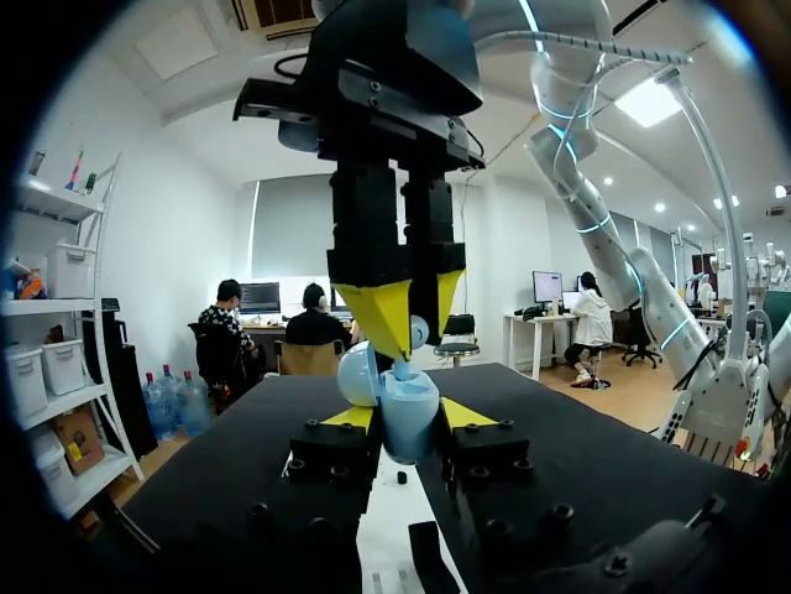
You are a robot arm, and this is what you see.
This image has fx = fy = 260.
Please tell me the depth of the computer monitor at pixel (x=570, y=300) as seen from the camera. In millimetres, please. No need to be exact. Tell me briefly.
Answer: From the lens, the computer monitor at pixel (x=570, y=300) is about 2650 mm away.
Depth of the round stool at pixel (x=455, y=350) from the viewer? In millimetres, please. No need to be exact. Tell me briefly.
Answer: Along the camera's viewing axis, the round stool at pixel (x=455, y=350) is 1887 mm out.
